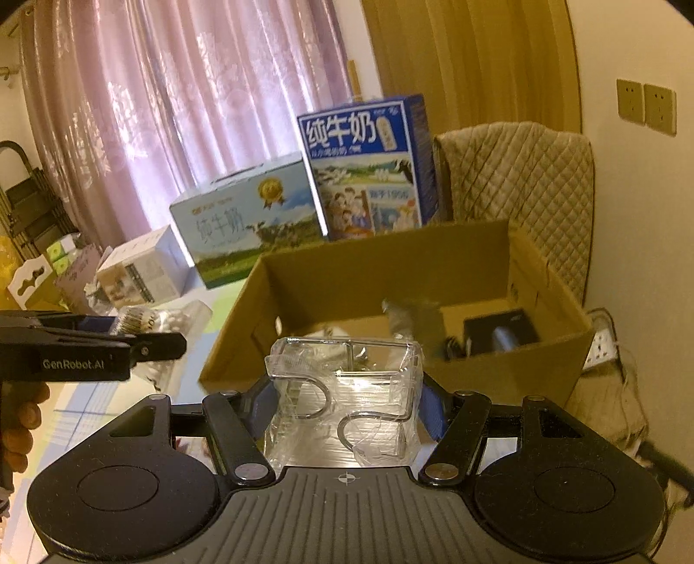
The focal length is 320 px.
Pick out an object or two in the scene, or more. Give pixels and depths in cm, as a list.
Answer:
- cardboard box (390,264): 41.1 cm
- hook packet (344,398): 12.6 cm

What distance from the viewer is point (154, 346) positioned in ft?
0.544

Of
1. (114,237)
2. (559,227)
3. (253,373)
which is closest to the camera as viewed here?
(253,373)

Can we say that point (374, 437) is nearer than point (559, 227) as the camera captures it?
Yes

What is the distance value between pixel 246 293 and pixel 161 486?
1.076 ft

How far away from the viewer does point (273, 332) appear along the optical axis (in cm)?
42.0

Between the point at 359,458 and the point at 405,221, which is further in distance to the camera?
the point at 405,221

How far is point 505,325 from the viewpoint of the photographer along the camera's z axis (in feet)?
1.097

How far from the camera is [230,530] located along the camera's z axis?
0.133ft

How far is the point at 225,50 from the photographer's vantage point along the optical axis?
41.47 inches

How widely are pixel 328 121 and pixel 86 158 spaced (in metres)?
1.615

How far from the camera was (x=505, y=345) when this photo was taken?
31.4 cm

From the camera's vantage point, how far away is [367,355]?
0.138 m

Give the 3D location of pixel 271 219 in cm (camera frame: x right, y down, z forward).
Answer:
(-13.7, -15.2, 58.2)

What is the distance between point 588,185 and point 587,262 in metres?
0.208

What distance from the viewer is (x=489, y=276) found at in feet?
1.347

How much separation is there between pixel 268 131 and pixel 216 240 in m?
0.980

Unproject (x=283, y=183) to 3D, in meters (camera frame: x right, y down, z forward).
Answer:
(-0.110, -0.209, 0.547)
